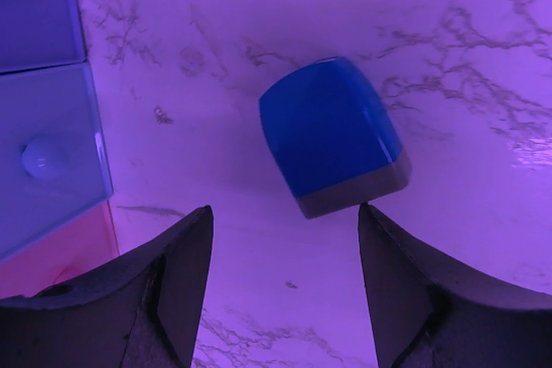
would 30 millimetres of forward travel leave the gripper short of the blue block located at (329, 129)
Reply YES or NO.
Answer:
NO.
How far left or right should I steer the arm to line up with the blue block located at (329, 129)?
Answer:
16 millimetres to the right.
